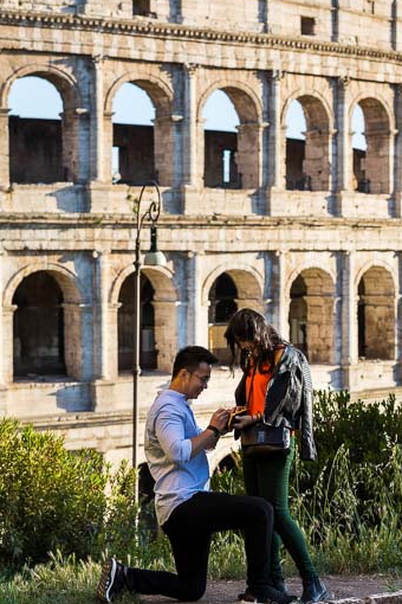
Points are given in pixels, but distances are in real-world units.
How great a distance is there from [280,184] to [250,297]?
2444 millimetres

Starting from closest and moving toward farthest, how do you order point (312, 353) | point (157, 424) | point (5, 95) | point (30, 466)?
point (157, 424)
point (30, 466)
point (5, 95)
point (312, 353)

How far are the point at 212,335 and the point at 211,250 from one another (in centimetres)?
255

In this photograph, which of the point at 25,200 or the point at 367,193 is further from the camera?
the point at 367,193

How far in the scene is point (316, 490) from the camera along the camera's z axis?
473 inches

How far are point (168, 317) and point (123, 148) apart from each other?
4281 millimetres

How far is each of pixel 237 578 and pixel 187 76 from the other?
50.3ft

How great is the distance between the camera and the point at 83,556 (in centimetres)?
1262

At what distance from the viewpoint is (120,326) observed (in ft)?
81.0

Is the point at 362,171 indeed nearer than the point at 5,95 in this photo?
No

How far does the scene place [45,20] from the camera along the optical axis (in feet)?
70.1

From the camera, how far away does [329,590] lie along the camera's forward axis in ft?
26.6

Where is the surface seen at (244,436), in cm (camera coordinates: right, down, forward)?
(29, 90, 784)

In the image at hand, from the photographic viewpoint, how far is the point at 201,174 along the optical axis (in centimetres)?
2345

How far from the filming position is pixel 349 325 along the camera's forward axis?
25.2 m

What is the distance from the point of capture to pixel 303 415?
7.96 m

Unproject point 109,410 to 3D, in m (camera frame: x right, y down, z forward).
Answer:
(-1.72, 2.03, 21.99)

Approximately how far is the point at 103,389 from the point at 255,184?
547 cm

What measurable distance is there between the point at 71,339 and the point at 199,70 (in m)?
5.89

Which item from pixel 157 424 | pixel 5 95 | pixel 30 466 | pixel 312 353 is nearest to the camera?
pixel 157 424

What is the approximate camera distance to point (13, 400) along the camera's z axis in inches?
836

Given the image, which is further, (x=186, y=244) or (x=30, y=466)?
(x=186, y=244)

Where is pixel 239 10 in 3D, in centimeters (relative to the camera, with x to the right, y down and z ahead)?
(78, -591, 2377)
